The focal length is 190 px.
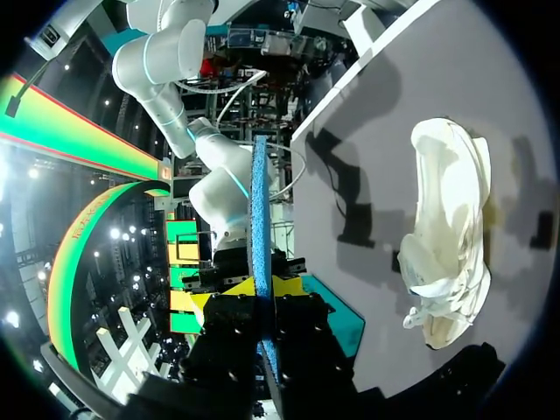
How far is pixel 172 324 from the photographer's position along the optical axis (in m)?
5.341

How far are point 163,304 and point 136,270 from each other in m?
1.931

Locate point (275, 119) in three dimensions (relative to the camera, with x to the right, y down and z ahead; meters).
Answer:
(0.019, -1.266, 2.396)

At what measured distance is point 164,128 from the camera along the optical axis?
1.441ft

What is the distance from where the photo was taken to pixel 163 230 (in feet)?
20.111

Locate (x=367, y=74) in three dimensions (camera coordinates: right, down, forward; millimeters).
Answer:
(216, -309, 300)

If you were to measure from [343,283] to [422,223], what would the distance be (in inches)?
15.14

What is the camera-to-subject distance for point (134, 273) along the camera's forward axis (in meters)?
4.556

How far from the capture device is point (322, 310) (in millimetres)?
75

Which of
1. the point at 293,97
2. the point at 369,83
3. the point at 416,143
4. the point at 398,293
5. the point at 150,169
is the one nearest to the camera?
the point at 416,143

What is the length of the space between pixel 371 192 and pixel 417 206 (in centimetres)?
21.5

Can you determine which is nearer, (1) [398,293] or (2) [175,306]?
(1) [398,293]

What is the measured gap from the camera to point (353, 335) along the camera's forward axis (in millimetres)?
349

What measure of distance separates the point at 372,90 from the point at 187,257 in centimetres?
254.5

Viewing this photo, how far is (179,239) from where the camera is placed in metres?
2.278

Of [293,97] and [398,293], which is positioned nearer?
[398,293]

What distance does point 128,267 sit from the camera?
169.67 inches

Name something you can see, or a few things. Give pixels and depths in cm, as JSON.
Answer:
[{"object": "insole", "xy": [260, 220], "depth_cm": 8.9}]
